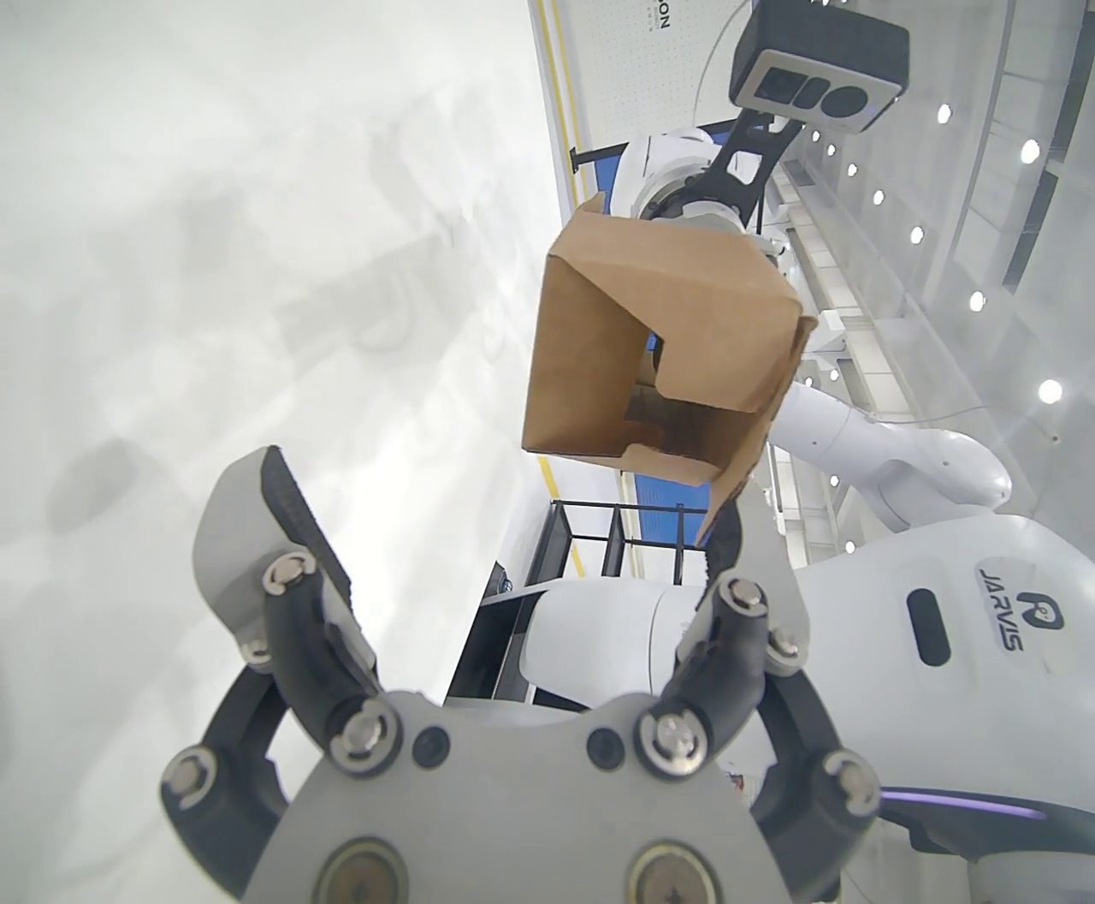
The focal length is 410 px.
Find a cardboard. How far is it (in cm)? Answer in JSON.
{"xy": [621, 281], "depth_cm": 12.3}
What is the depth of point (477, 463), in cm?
41.0
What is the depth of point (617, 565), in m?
2.163
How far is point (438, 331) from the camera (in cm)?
33.3
